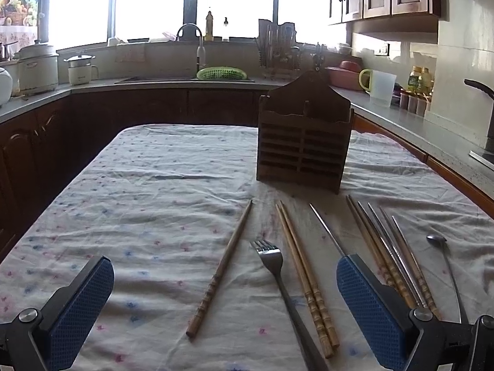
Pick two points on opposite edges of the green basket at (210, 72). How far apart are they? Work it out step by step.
Actual size ≈ 28.6 cm
Opposite edges: (197, 73), (245, 73)
Size in pixels = 245 − 197 = 48 px
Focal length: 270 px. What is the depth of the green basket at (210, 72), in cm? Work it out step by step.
Depth = focal length × actual size ÷ size in pixels = 270 × 28.6 ÷ 48 = 160.9 cm
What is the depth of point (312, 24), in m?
1.839
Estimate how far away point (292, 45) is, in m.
1.726
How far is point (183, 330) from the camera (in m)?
0.205
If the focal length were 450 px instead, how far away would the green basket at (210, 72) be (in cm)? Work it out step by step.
Depth = focal length × actual size ÷ size in pixels = 450 × 28.6 ÷ 48 = 268.1 cm
